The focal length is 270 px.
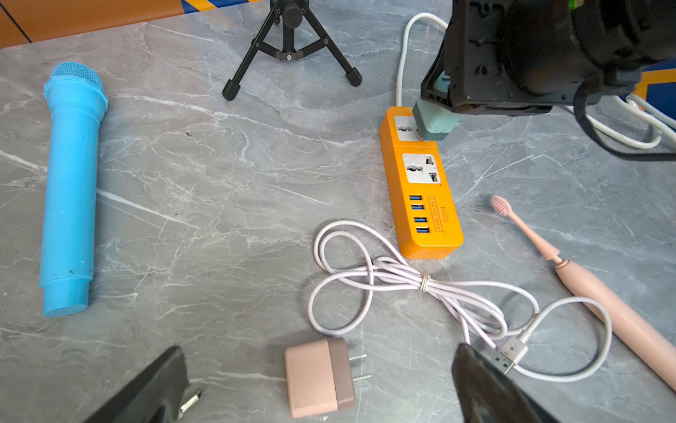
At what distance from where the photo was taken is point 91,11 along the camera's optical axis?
13.64 inches

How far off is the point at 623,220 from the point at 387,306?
30.1 centimetres

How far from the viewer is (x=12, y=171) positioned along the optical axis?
245mm

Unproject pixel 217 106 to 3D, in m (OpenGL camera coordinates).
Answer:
(-0.144, 0.118, -0.317)

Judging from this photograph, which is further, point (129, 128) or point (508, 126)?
point (508, 126)

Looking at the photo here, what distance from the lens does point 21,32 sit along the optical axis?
0.33m

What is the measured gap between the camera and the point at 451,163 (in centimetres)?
33.2

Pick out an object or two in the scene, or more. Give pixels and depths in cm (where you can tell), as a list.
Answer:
- blue microphone [70, 184]: 21.7 cm
- loosely coiled pale pink cable [403, 276]
- orange power strip [408, 244]: 25.7 cm
- pink adapter [319, 377]: 19.3 cm
- teal adapter [434, 122]: 25.6 cm
- pink electric toothbrush [616, 307]: 26.1 cm

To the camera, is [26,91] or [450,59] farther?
[26,91]

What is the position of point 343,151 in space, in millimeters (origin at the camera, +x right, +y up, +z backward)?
(5, 66, -316)

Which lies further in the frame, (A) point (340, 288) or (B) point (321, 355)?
(A) point (340, 288)

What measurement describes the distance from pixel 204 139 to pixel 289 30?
158 mm

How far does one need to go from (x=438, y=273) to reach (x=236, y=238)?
0.636 ft

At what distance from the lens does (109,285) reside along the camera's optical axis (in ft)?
0.72

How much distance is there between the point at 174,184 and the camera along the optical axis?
0.874 ft

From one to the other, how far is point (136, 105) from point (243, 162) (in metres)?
0.14

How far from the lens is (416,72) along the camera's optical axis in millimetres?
399

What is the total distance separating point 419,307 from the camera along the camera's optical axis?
25.4 cm
